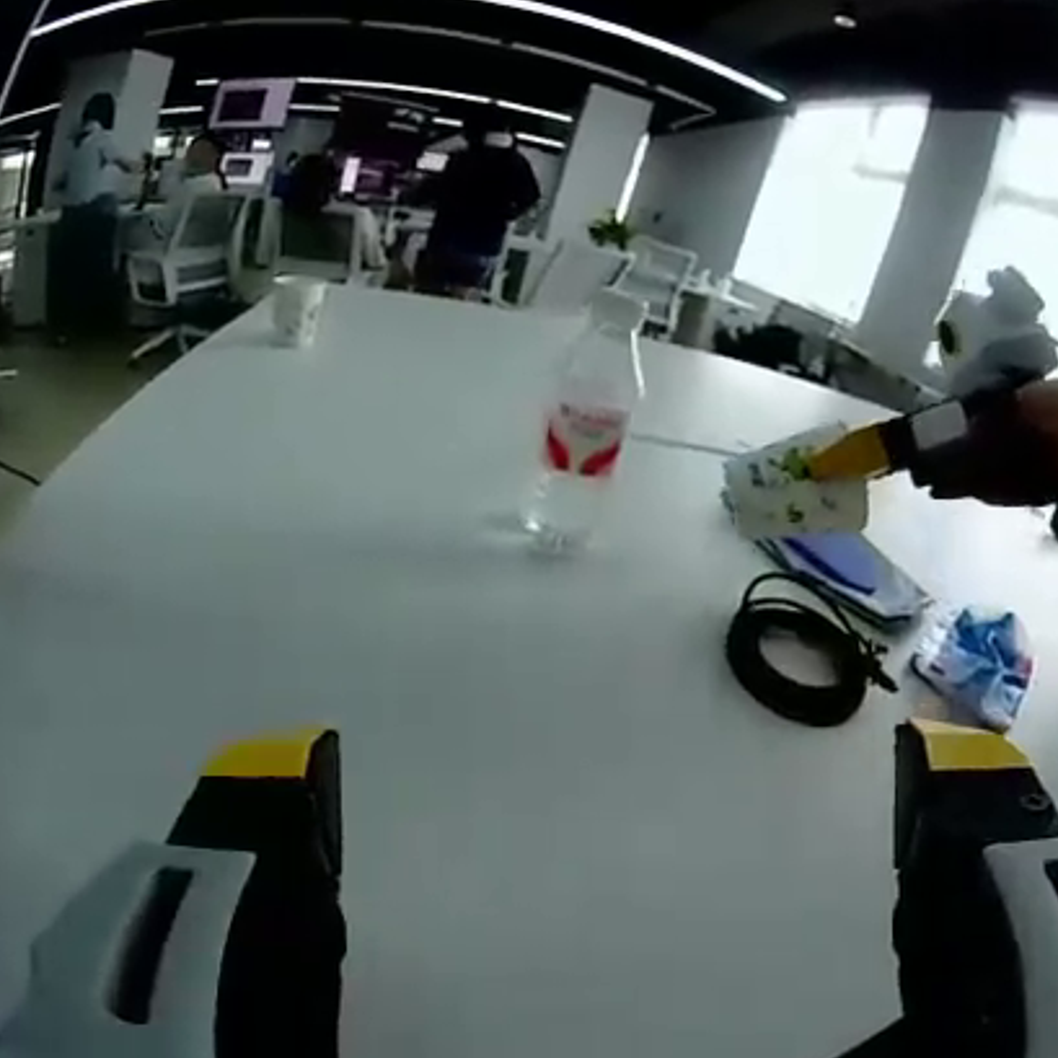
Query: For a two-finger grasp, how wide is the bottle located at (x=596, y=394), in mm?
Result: about 49 millimetres
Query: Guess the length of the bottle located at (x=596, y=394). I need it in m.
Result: about 0.172 metres
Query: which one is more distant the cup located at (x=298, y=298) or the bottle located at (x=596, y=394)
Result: the cup
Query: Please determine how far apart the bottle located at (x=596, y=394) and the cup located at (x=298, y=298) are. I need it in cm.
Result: about 47.1 centimetres
